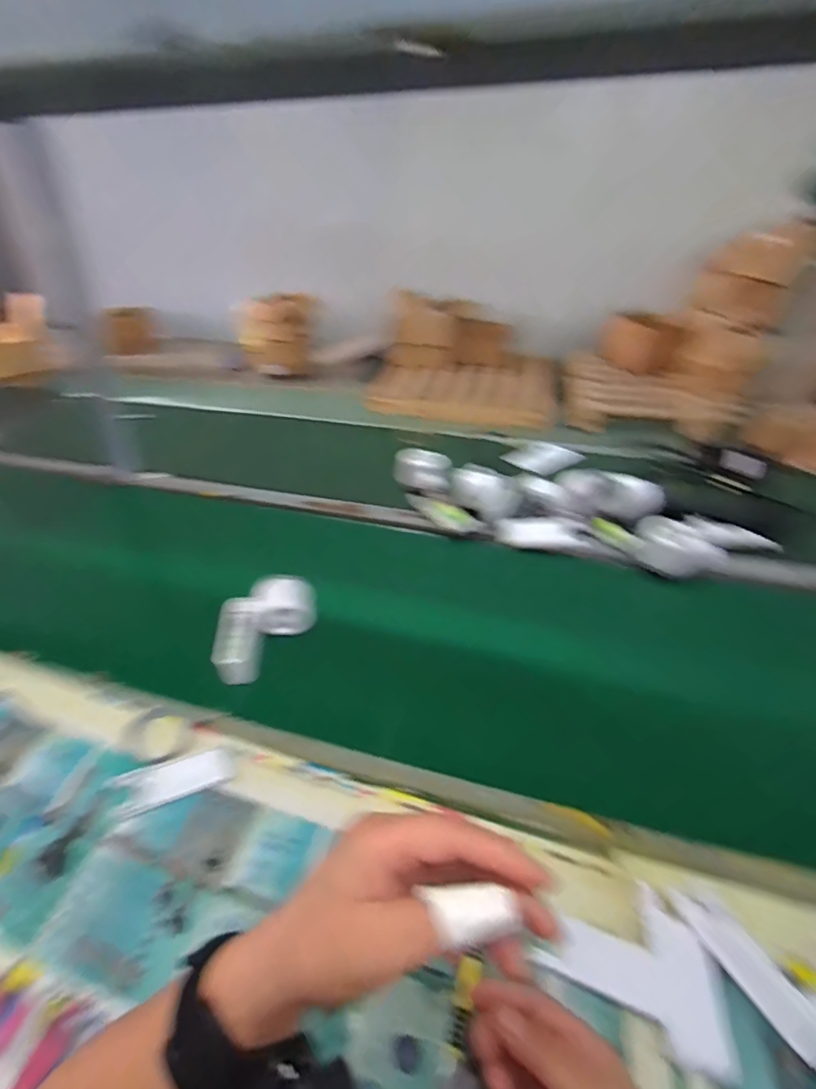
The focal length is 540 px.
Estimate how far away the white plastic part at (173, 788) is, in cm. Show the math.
Edge pixels: (113, 810), (233, 764)
Physical size ≈ 12.1 cm
Size in the image = sqrt((233 - 113)^2 + (810 - 764)^2) = 129 px
Distance = focal length * physical size / size in the image = 540 * 12.1 / 129 = 50.7 cm
